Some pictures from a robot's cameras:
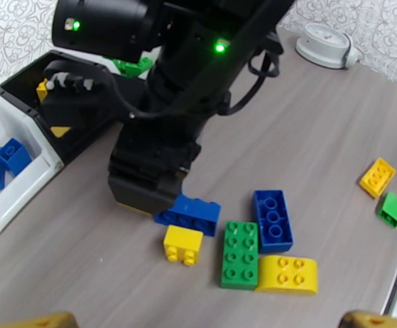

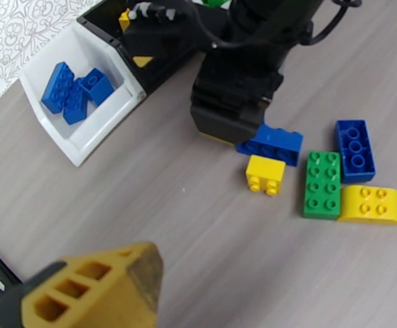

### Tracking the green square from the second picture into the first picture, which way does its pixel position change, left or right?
left

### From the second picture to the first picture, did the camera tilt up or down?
up

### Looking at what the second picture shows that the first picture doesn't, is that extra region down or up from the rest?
down

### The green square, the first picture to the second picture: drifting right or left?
right

